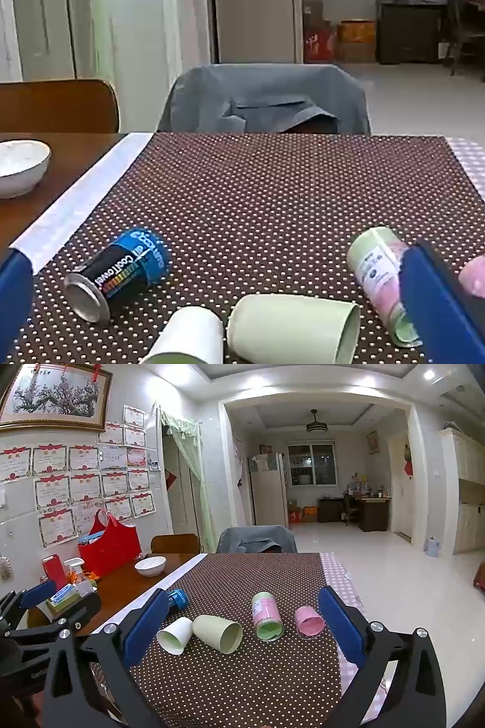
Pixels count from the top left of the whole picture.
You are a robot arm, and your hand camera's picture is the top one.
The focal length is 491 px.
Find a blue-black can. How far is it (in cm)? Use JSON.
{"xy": [119, 274], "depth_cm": 48.6}
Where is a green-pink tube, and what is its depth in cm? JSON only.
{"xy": [382, 282], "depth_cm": 44.2}
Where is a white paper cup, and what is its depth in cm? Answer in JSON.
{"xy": [181, 362], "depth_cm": 38.3}
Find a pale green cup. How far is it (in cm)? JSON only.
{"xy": [293, 338], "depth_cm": 37.3}
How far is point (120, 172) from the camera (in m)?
0.861
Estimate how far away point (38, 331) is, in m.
0.467
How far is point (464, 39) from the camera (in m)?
4.174
